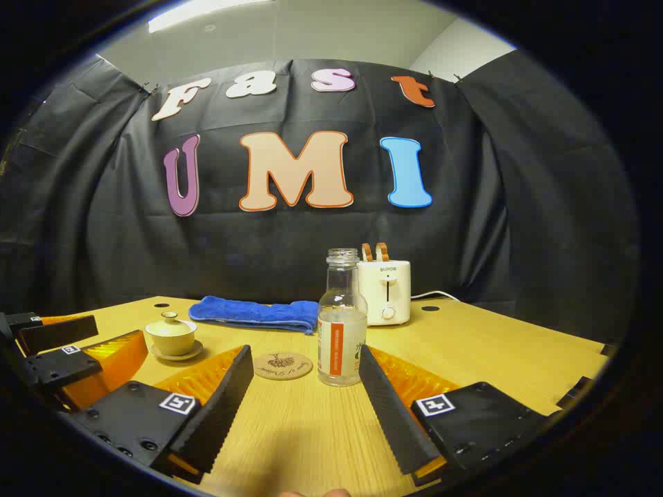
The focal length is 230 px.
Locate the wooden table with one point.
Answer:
(489, 345)

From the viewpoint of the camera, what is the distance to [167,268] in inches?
24.39

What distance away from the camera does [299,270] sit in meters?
0.726

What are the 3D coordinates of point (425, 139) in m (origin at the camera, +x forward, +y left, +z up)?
(0.772, -0.413, 0.523)

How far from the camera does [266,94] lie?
69.2 cm

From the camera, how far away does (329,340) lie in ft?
0.823

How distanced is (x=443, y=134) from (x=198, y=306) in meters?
1.202

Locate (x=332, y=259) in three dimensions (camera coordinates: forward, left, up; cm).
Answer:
(27.2, -0.1, -1.5)

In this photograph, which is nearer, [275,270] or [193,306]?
[193,306]

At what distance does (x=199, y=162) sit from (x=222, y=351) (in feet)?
2.406

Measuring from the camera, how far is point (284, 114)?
2.298 feet

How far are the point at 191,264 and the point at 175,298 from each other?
162mm

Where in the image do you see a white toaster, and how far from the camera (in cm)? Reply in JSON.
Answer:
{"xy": [385, 290], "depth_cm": 50.6}

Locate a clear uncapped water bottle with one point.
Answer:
(341, 319)

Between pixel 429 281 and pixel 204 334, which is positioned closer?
pixel 204 334

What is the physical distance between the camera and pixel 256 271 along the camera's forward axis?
2.337 feet

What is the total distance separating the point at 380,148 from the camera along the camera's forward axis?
0.751 m

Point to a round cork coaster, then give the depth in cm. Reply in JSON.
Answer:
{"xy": [282, 364], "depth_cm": 30.4}

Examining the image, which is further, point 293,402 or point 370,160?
point 370,160

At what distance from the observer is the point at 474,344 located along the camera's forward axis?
33.8 centimetres

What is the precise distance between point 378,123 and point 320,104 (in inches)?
10.04
